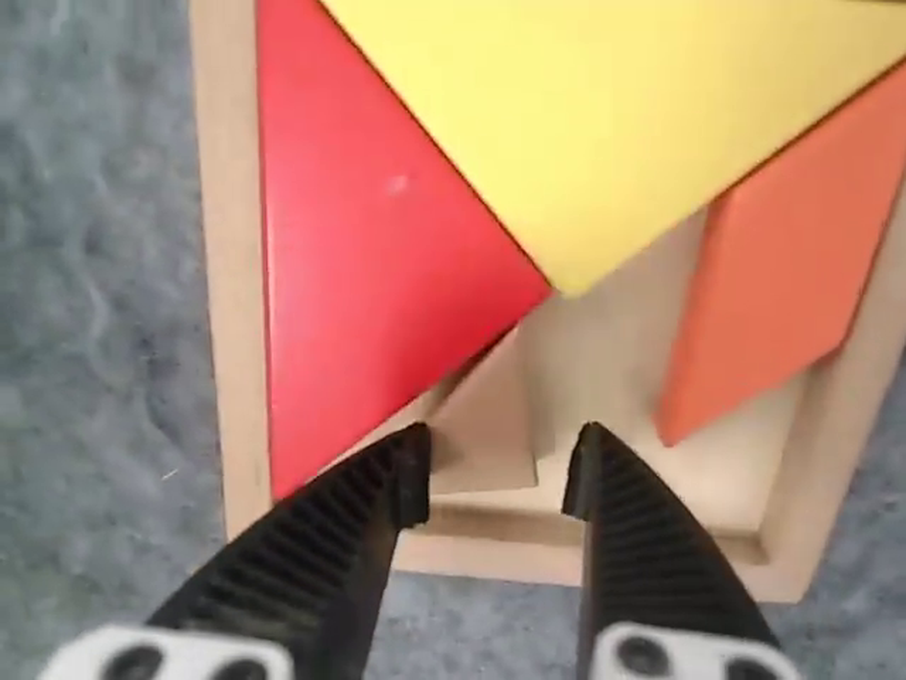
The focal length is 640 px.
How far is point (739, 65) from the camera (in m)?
0.095
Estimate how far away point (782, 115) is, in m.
0.097
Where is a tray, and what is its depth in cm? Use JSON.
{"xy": [228, 284], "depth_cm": 11.0}
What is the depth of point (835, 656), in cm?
14.9
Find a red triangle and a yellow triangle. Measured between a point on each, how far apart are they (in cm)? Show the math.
Red triangle: at (356, 284), depth ≈ 10.8 cm
Yellow triangle: at (609, 115), depth ≈ 9.8 cm
Offset across the image ≈ 4.8 cm
Depth offset = 10.8 - 9.8 = 1.0 cm
Total distance = √(offset across the image² + depth offset²) = √(4.8² + 1.0²) = 4.9 cm
